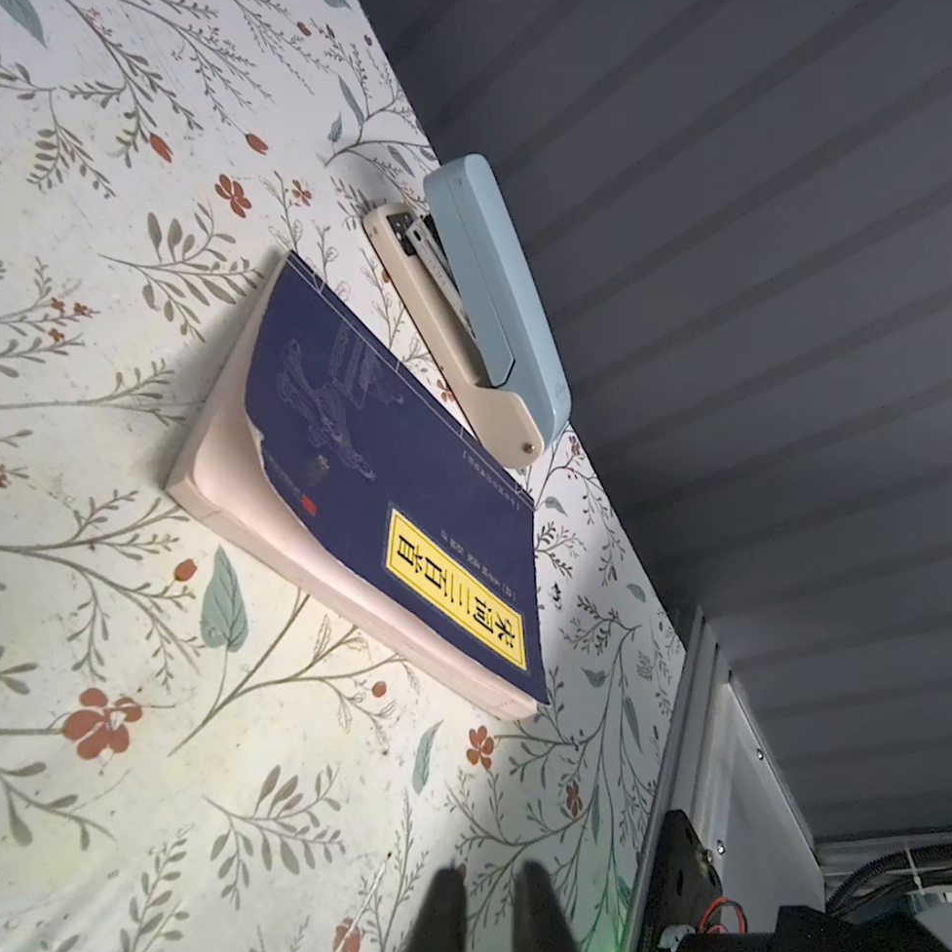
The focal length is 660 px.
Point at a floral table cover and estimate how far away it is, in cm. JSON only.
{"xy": [15, 811], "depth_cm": 15.6}
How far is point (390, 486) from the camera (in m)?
0.277
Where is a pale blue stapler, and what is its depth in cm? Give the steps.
Position in the image: (450, 250)
Opposite edges: (428, 345), (536, 289)
Apparent size = sqrt((536 - 428)**2 + (345 - 289)**2) = 122 px
True size ~ 6.4 cm
Depth = focal length * true size / apparent size = 660 * 6.4 / 122 = 34.6 cm
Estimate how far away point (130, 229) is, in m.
0.233
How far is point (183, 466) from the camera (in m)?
0.209
